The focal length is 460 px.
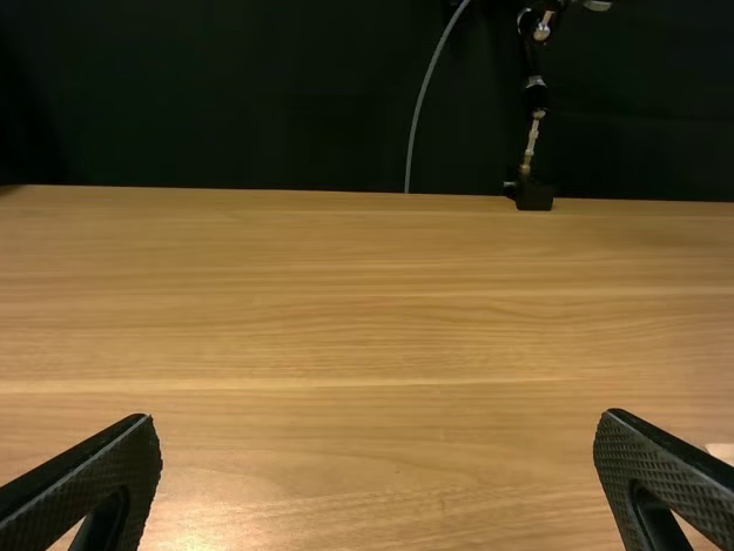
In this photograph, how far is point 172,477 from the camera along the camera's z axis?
242mm

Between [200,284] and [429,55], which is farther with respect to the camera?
[429,55]

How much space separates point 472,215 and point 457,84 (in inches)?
8.44

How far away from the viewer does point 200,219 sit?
20.16 inches

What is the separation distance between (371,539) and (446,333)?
17.5cm

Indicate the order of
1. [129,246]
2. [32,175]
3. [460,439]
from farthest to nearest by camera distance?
[32,175], [129,246], [460,439]

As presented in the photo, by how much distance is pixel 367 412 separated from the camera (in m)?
0.29

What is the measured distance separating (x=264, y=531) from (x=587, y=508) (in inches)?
6.58

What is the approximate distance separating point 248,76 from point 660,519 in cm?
67.5

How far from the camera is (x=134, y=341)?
1.090 ft

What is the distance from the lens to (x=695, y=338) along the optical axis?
1.222ft

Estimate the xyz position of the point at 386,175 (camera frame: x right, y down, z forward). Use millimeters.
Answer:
(31, -155, 714)

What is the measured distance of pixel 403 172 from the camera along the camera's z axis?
71.1 cm

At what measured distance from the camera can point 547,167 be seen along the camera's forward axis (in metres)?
0.73

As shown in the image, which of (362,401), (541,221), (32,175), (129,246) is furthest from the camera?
(32,175)

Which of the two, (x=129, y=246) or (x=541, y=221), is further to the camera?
(x=541, y=221)

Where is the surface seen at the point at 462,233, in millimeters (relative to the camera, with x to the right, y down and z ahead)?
(108, -48, 519)

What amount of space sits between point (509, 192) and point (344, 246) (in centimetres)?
26.4

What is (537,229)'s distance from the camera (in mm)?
541

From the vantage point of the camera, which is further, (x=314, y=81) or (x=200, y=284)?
(x=314, y=81)

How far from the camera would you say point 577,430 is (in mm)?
284

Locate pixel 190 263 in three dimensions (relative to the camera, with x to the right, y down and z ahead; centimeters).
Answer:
(-16.4, -1.1, 42.9)

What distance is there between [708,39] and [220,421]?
80.5 centimetres
